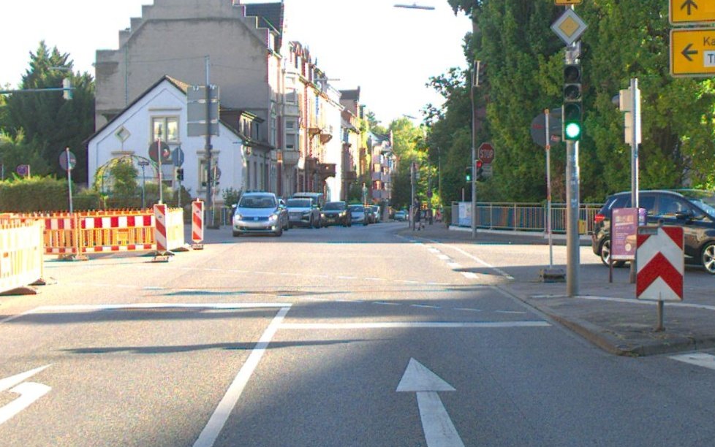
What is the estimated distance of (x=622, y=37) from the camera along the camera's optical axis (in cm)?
4196

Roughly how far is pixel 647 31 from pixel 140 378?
40212 millimetres

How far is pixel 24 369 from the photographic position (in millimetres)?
11089

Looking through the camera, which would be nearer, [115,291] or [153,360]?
[153,360]

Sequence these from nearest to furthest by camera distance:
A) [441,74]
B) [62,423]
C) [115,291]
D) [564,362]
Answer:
[62,423] < [564,362] < [115,291] < [441,74]

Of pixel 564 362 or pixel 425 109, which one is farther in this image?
pixel 425 109

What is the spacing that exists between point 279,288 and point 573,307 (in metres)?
5.93

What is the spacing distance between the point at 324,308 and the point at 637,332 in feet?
17.8

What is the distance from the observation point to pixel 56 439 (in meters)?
7.91

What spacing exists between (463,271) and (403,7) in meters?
21.3

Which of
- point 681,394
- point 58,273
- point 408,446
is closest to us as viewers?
point 408,446

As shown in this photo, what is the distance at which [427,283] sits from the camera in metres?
21.3

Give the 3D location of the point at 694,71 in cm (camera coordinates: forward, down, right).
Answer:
(1767, -220, 514)

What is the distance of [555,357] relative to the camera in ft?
37.9

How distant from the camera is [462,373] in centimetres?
1052

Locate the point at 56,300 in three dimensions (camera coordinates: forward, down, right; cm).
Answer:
(1851, 113, -461)

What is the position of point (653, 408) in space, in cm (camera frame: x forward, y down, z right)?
(872, 132, 221)

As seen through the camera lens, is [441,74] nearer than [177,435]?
No

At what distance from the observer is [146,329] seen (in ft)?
47.2

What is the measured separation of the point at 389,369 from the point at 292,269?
14.4 meters

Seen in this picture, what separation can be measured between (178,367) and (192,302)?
6.82m

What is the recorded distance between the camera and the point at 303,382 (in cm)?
1011

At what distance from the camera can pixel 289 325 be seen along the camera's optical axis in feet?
47.7
